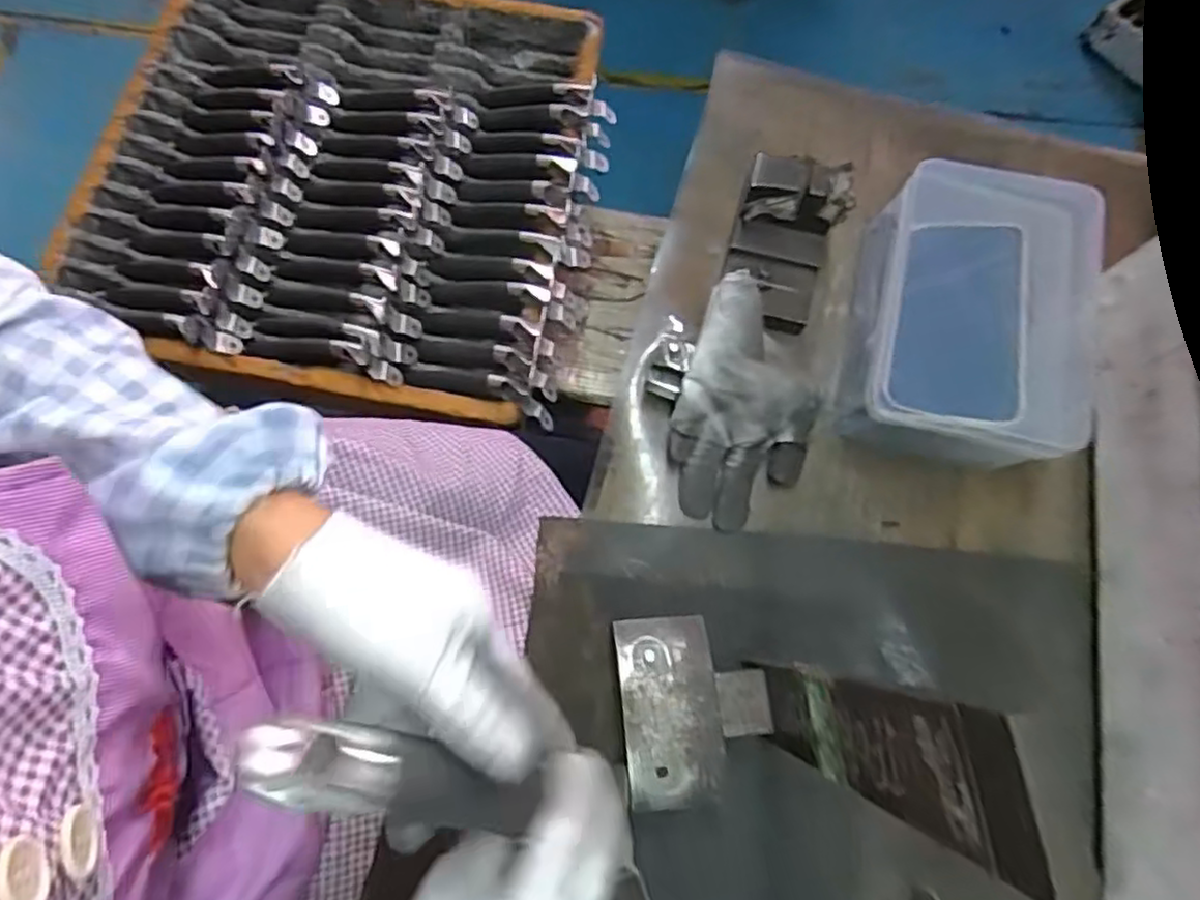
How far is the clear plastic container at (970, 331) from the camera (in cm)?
46.5
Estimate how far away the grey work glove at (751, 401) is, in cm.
45.1
